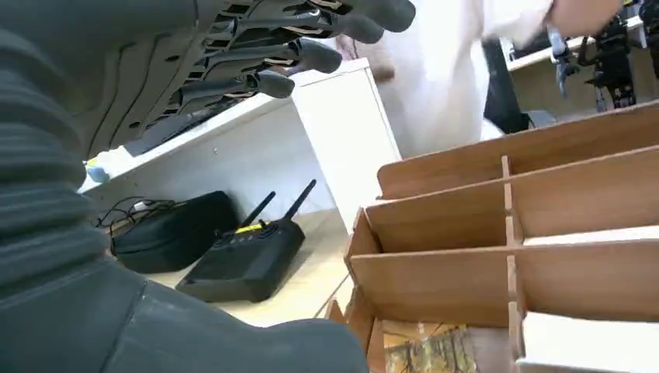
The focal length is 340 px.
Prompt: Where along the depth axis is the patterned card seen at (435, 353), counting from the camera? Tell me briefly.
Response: 19.7cm, roughly.

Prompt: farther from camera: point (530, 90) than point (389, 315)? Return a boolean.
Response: true

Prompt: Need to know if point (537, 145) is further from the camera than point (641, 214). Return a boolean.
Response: true

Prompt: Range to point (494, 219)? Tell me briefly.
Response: 21.1cm from the camera.

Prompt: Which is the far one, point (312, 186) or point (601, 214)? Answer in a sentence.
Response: Point (312, 186), it's more distant.

